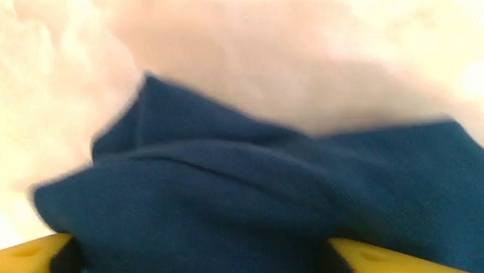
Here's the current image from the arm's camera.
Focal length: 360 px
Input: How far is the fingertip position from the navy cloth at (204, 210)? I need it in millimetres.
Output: 12 mm
